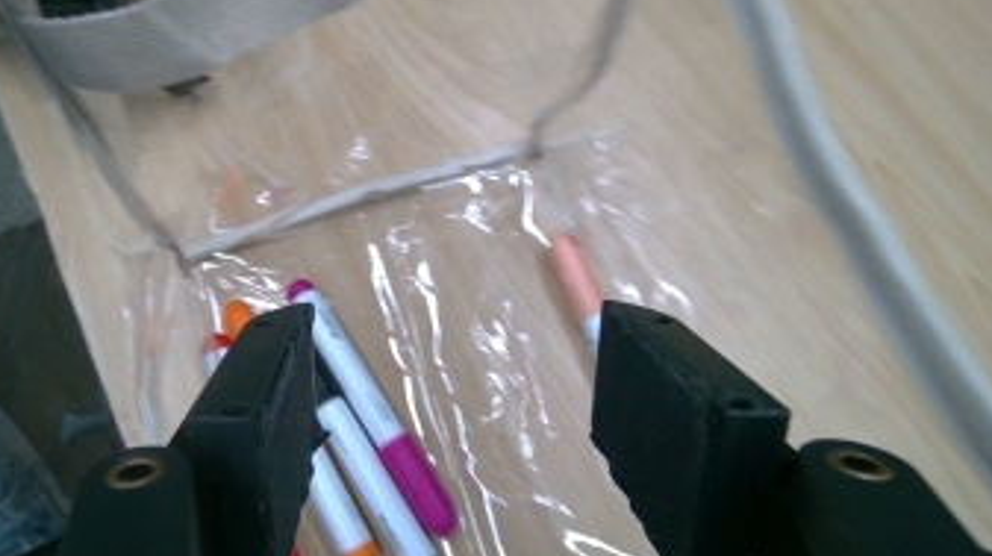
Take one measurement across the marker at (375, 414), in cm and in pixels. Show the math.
Actual size ≈ 13.5 cm
Edge pixels: (293, 283), (449, 532)
Size in pixels = √((449 - 293)² + (532 - 283)²) = 294 px
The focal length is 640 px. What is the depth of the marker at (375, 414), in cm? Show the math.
Depth = focal length × actual size / size in pixels = 640 × 13.5 / 294 = 29.4 cm
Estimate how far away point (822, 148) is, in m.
0.11
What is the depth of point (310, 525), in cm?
28.5
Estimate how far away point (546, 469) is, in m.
0.29
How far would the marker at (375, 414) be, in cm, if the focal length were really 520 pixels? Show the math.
Depth = focal length × actual size / size in pixels = 520 × 13.5 / 294 = 23.9 cm
